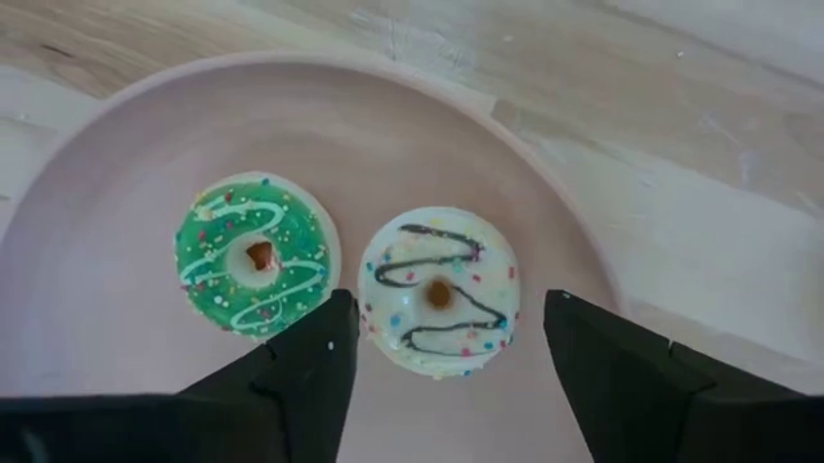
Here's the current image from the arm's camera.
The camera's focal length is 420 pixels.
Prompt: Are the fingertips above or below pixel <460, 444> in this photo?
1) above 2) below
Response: 1)

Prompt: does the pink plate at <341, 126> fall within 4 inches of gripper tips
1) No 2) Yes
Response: 2)

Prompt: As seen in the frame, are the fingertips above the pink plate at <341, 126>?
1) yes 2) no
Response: 2)

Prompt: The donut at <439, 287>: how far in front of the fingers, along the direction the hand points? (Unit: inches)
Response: 0.3 inches.

